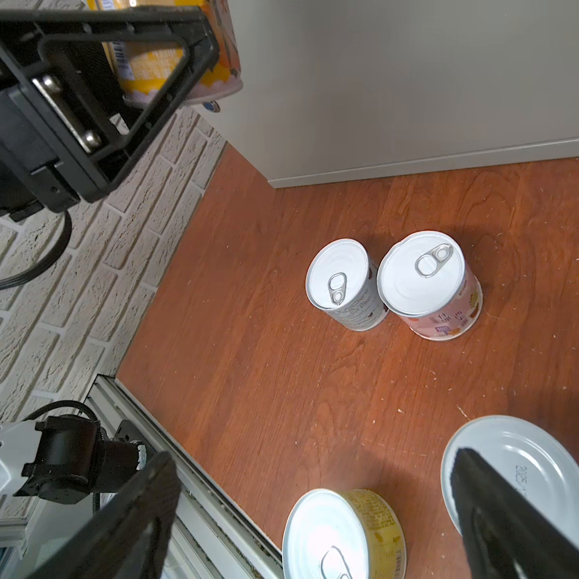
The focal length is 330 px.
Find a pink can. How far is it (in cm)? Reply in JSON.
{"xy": [427, 280], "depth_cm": 26.9}
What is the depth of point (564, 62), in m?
0.232
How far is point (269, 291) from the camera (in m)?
0.484
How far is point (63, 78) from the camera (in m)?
0.129
